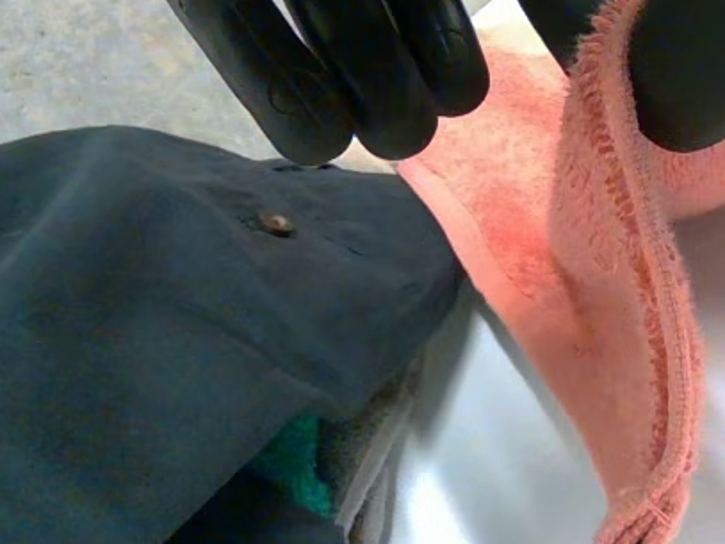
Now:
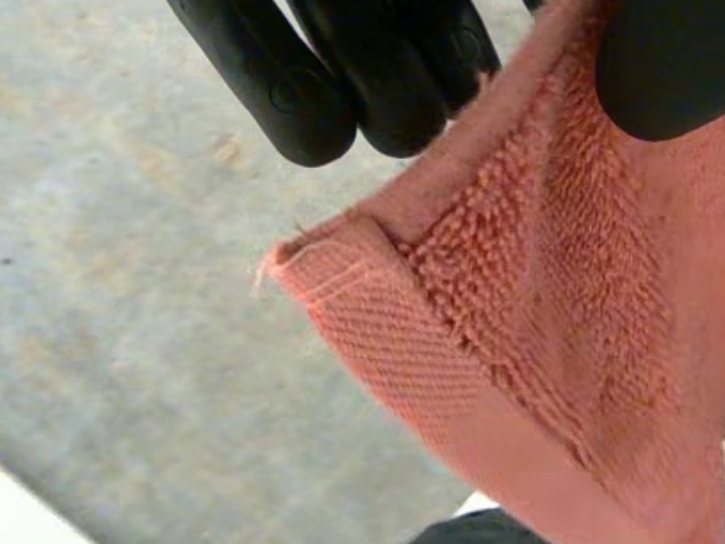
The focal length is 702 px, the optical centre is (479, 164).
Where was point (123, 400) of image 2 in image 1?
out of view
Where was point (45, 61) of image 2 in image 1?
out of view
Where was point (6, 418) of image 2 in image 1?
out of view
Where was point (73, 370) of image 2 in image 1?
out of view
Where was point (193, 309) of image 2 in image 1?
out of view
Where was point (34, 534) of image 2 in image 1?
out of view
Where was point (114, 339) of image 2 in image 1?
out of view
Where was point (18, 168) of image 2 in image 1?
out of view
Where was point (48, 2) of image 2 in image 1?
out of view
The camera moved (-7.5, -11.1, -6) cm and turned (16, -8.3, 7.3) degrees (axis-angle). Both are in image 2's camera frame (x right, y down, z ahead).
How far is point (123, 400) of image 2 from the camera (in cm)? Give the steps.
Same point in image 1: out of view, so can't triangulate
Estimated depth ≈ 62.4 cm
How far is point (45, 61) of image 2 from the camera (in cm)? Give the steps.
Same point in image 1: out of view, so can't triangulate
Estimated depth ≈ 60.6 cm
